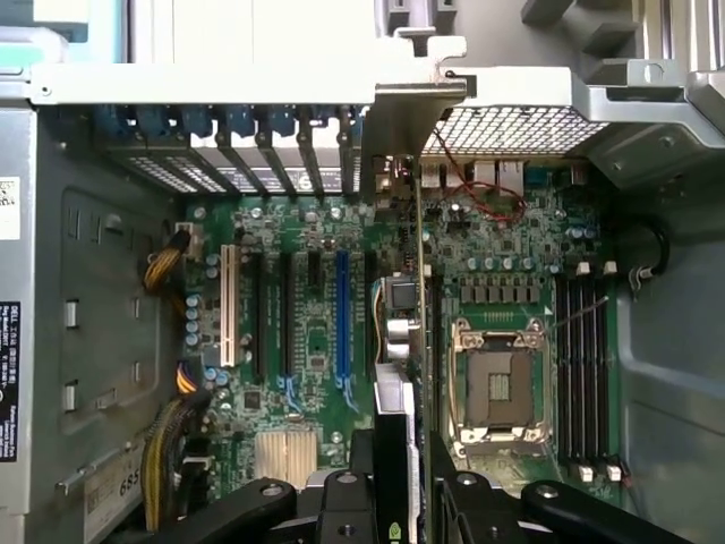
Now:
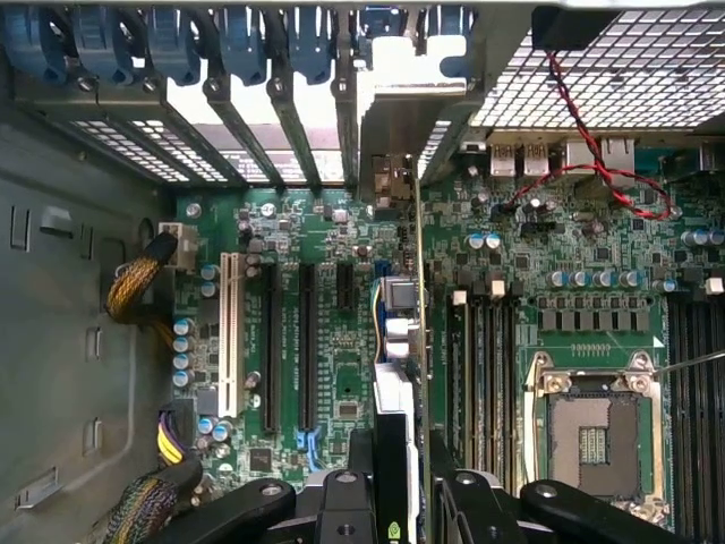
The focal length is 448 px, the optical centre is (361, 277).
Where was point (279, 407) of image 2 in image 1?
[265, 360]
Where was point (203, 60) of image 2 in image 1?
[214, 121]
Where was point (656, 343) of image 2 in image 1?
[547, 312]
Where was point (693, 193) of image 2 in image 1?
[575, 199]
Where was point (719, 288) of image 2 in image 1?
[587, 270]
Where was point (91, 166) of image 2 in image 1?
[133, 184]
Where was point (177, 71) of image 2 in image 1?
[198, 129]
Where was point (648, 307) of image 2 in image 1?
[541, 285]
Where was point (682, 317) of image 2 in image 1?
[565, 292]
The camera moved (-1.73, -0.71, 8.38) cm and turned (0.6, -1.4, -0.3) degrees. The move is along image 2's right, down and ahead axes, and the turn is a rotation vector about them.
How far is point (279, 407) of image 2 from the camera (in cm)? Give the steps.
Same point in image 1: (265, 360)
Lens distortion: small
With the camera's turn undone = (265, 360) rotated by (-0.6, 1.4, 0.3) degrees = (276, 364)
Disparity in y = 364 − 407 = -43 px
Pixels from centre = 364 − 277 = 87 px
Depth = (focal length × move down − pixels from centre × move ahead) ÷ disparity = (448 × (-0.71) − 87 × 8.38) ÷ (-43) = (-318.08 − 729.06) ÷ (-43) = -1047.14 ÷ (-43) = 24.4 cm
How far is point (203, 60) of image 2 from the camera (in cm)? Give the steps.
Same point in image 1: (214, 121)
Lens distortion: small
With the camera's turn undone = (214, 121) rotated by (-0.6, 1.4, 0.3) degrees = (227, 127)
Disparity in y = 127 − 60 = 67 px
Pixels from centre = 127 − 277 = -150 px
Depth = (focal length × move down − pixels from centre × move ahead) ÷ disparity = (448 × (-0.71) − (-150) × 8.38) ÷ 67 = (-318.08 − (-1257)) ÷ 67 = 938.92 ÷ 67 = 14.0 cm
